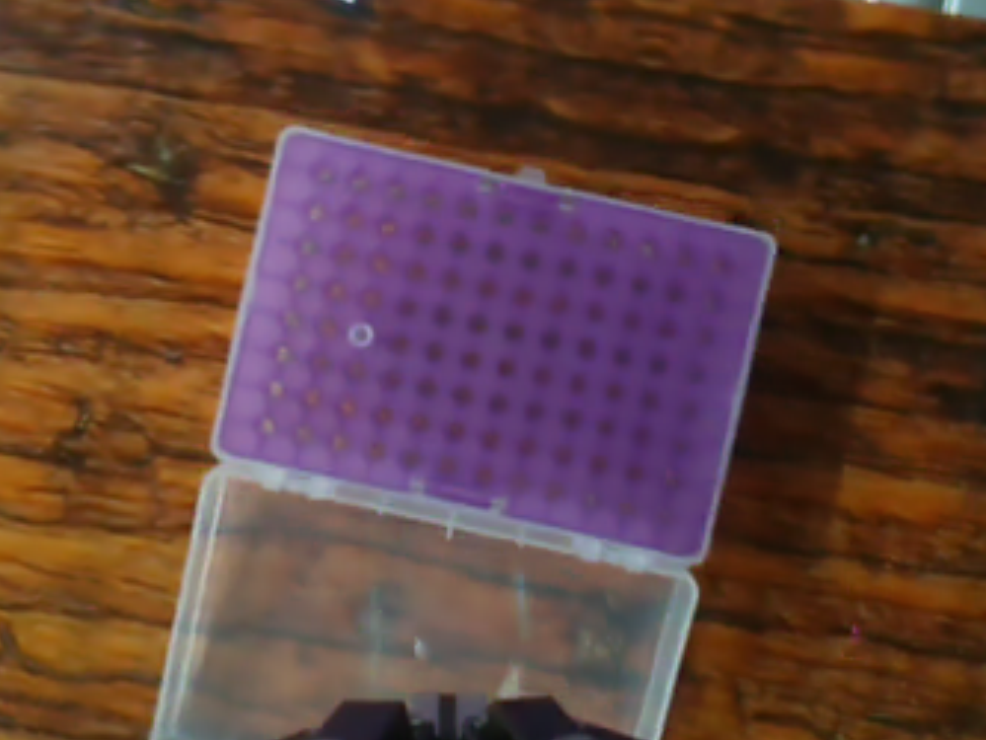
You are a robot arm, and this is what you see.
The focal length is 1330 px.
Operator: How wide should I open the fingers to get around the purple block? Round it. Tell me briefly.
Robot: I'd put it at 0.08 meters.
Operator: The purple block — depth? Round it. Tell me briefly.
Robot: I'd say 0.32 meters.
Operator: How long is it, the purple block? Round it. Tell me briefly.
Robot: It measures roughly 0.12 meters.
